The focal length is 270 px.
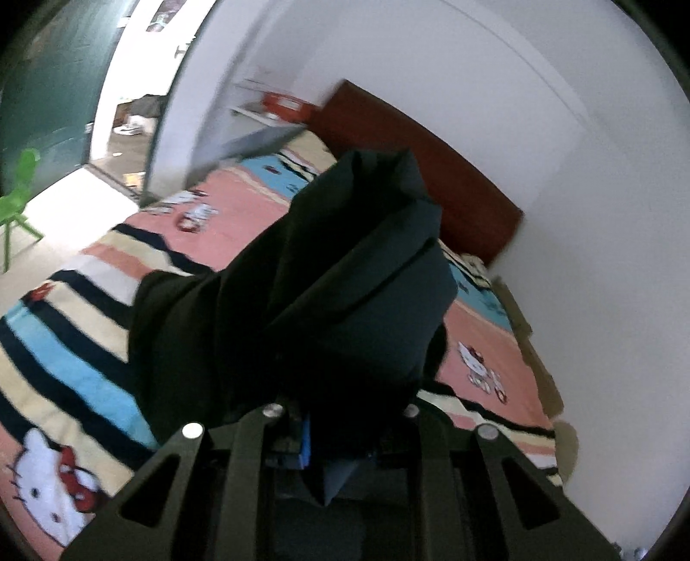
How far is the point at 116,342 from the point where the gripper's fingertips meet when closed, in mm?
355

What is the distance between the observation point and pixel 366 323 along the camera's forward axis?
75mm

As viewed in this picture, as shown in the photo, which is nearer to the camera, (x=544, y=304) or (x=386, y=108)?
(x=544, y=304)

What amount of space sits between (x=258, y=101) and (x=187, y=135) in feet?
1.471

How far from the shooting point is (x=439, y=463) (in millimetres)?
52

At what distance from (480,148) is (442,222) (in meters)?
0.577

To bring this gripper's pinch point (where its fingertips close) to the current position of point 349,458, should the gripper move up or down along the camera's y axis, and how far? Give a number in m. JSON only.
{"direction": "down", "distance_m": 0.027}

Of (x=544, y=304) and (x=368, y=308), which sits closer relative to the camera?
(x=368, y=308)

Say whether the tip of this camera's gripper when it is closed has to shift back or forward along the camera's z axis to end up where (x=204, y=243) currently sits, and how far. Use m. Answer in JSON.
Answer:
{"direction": "forward", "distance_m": 0.380}

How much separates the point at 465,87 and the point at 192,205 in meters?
1.649

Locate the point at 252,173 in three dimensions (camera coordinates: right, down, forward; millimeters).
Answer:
(-346, -456, 917)

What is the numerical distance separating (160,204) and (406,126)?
134.0 centimetres

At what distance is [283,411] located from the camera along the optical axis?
0.245 ft

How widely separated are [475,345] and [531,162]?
4.573 feet

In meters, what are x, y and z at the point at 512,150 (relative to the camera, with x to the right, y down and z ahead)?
(1.130, -0.923, 1.297)

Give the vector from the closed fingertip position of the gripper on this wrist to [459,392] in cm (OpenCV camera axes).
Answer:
(32.5, 24.7, 51.0)

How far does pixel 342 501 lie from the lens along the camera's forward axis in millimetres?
265

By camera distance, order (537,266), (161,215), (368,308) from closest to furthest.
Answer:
(368,308), (161,215), (537,266)

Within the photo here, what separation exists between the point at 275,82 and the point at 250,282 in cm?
152.0

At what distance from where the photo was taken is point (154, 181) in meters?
1.014

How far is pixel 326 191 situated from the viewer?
0.085 m

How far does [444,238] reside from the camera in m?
1.569

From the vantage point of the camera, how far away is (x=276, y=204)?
83.1cm

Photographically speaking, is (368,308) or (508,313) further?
(508,313)

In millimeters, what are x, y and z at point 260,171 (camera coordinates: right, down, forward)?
(-331, -488, 968)

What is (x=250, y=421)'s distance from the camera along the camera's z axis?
67 millimetres

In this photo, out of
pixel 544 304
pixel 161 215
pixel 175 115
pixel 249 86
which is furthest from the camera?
pixel 544 304
